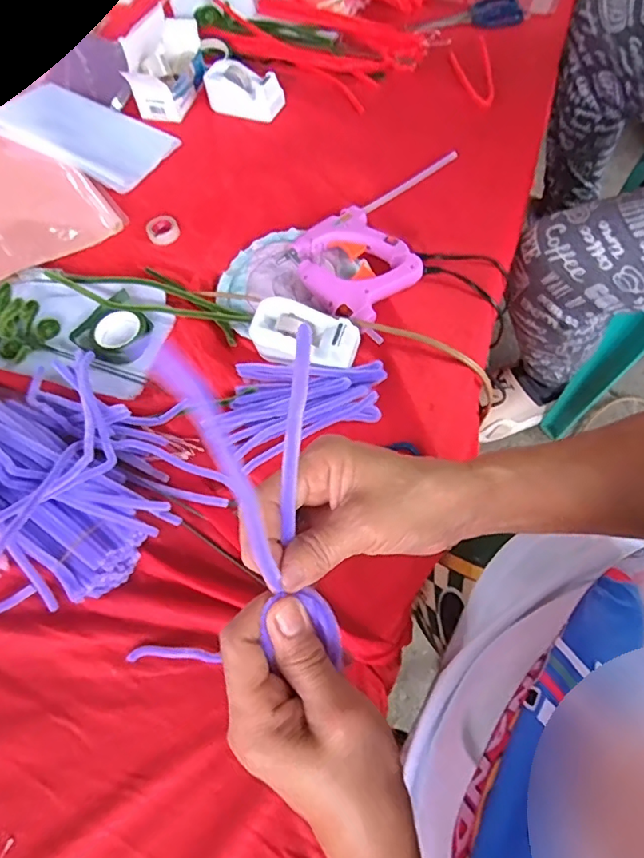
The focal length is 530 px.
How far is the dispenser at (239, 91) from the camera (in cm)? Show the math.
Endpoints: (203, 79), (284, 105)
Physical size: about 11.6 cm
Size in pixels = sqrt((284 - 203)^2 + (105 - 79)^2) = 85 px
Distance = focal length * physical size / size in pixels = 530 * 11.6 / 85 = 72.3 cm
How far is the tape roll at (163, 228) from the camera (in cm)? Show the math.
Endpoints: (145, 230), (180, 230)
Physical size: about 4.1 cm
Size in pixels = 180 - 145 = 35 px
Distance = focal length * physical size / size in pixels = 530 * 4.1 / 35 = 62.1 cm
